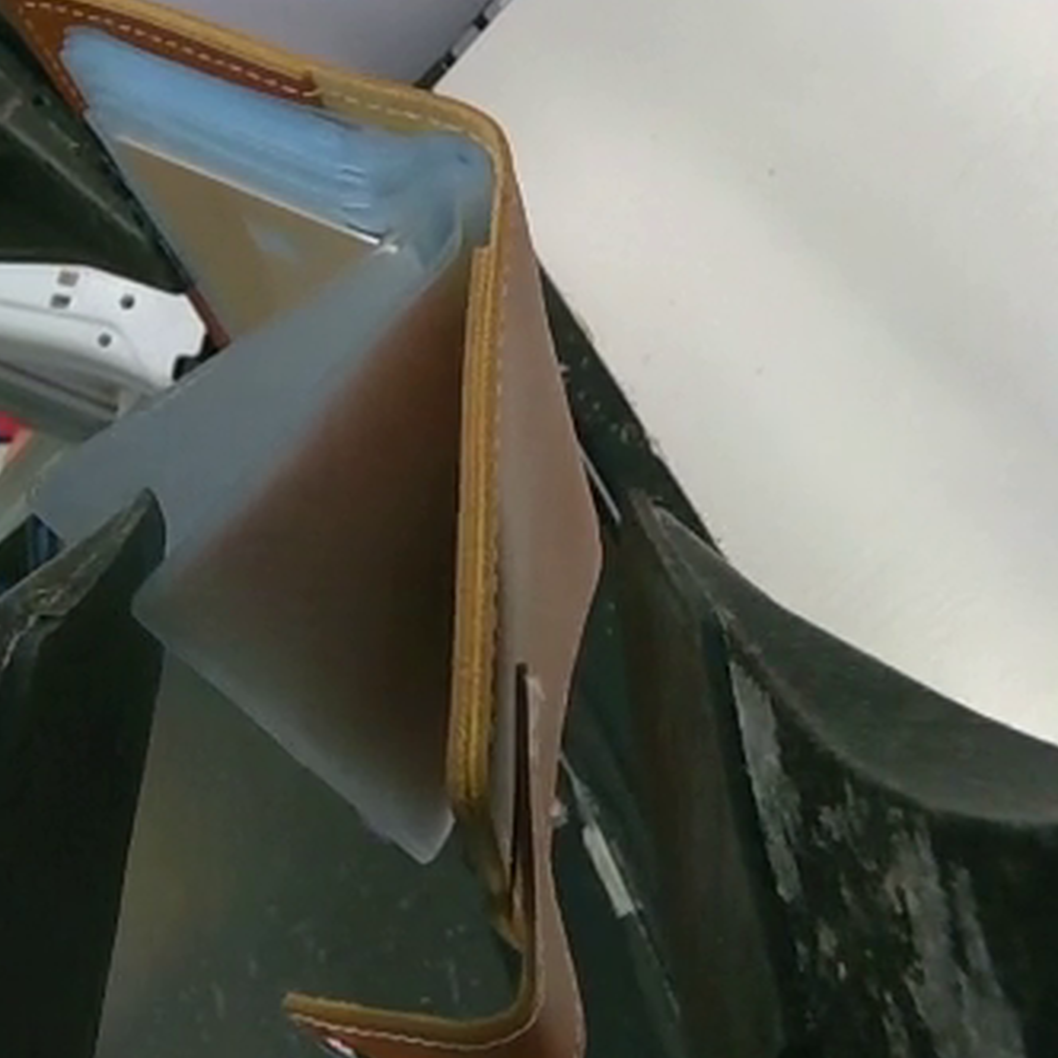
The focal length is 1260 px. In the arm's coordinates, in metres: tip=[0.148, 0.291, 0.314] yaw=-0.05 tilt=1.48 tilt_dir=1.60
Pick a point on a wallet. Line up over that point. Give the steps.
Wallet: pixel (364, 479)
Where the gripper would land: (391, 532)
Error right in the image: about 0.006 m, ignoring height (the point only appears left of the landing spot because of the viewpoint)
Error up in the image: about 0.000 m
Image right, in the arm's axes = (cos(yaw), sin(yaw)) = (cos(-0.05), sin(-0.05)) = (0.999, -0.050)
Image up, in the arm's axes = (-sin(yaw), cos(yaw)) = (0.050, 0.999)
Move = error right * image right + error up * image up = 0.006 * (0.999, -0.050) + 0.000 * (0.050, 0.999) = (0.006, 0.000) m
New position = tip + move = (0.148, 0.291) + (0.006, 0.000) = (0.154, 0.291) m
Distance to move = sqrt(0.006^2 + 0.000^2) = 0.006 m
Lined up before the move (within 0.02 m)? 0.006 < 0.02, so yes
